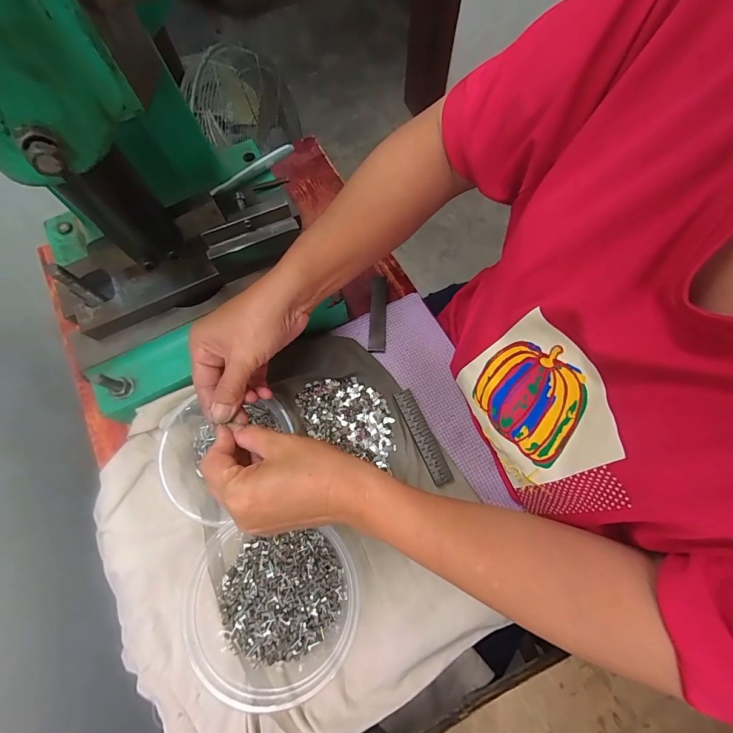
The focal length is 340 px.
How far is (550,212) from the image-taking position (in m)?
0.219

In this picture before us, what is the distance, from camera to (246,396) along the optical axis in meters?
0.283

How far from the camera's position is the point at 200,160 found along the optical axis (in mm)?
369

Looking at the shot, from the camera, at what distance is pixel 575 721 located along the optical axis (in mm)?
259

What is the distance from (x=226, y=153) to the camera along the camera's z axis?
41.0 cm

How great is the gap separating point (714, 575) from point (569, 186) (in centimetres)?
22.2

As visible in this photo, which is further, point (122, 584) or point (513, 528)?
point (122, 584)

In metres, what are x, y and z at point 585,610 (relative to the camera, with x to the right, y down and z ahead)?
(0.119, 0.133, 0.188)

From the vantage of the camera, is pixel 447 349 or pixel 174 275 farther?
pixel 447 349

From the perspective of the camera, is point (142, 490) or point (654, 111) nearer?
point (654, 111)

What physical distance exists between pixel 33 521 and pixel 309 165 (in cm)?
62.2

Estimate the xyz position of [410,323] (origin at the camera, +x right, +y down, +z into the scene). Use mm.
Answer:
(51, -49, 399)

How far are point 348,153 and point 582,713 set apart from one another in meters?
1.762

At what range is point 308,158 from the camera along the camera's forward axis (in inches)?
19.64

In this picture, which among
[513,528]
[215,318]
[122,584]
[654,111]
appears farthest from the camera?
[122,584]

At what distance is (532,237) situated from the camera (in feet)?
0.758

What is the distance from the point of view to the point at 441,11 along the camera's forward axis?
111.5 cm

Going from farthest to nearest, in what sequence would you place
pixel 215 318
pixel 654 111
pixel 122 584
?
pixel 122 584 > pixel 215 318 > pixel 654 111

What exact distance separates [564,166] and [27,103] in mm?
289

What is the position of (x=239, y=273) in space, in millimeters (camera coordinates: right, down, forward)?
(-128, -94, 349)

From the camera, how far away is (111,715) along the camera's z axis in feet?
1.314

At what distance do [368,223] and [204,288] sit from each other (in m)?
0.175

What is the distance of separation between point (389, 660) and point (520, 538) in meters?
0.190
